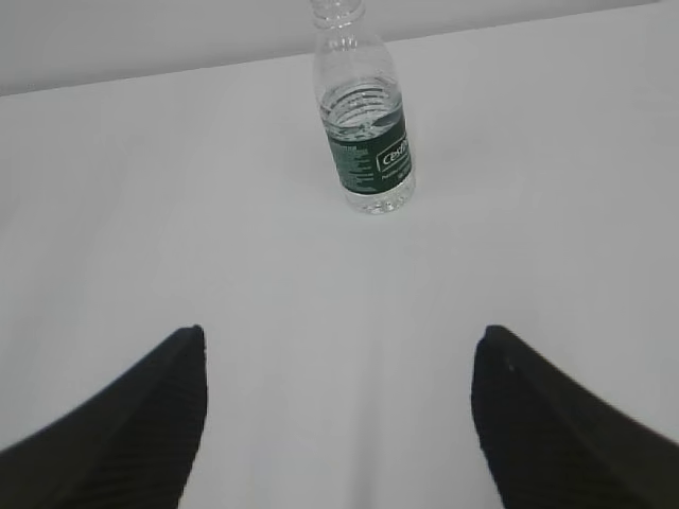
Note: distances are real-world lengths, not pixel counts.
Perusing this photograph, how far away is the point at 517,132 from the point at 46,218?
0.441 meters

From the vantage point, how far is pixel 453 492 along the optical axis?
0.908ft

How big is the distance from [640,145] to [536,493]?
1.292 feet

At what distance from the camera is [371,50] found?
13.14 inches

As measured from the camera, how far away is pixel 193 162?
1.676 feet

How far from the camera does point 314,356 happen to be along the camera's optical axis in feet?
1.145

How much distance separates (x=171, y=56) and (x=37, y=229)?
0.913ft

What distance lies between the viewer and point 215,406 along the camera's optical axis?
339 mm

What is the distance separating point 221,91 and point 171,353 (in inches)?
20.67

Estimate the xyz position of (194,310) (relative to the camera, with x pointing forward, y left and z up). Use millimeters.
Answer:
(395, 111, -57)

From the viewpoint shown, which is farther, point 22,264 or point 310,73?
point 310,73

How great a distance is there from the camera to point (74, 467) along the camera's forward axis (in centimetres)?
6.6

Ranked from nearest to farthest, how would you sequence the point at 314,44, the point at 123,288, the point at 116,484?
the point at 116,484
the point at 123,288
the point at 314,44

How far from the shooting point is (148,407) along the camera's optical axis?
3.36 inches

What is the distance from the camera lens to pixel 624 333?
1.030 feet

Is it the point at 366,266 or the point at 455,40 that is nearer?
the point at 366,266

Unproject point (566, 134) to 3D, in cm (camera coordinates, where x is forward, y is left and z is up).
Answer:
(43.5, -18.6, 8.4)

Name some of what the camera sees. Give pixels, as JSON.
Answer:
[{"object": "uncapped clear plastic water bottle", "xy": [363, 110]}]
